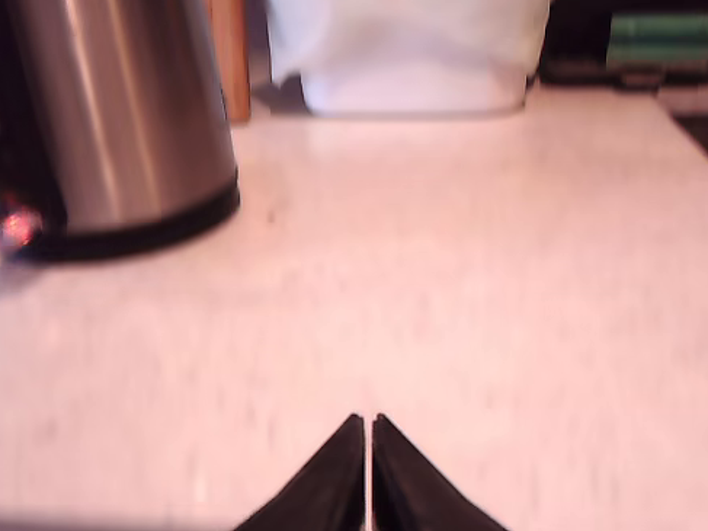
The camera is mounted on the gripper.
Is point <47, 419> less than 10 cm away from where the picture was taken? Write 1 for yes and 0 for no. 0
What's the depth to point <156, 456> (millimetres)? I'd say 229 mm.
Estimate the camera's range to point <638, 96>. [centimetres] It's 59.3 cm away.
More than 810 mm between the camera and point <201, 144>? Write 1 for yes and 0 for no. 0
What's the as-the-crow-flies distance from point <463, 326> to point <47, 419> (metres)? The distance is about 0.172 m.
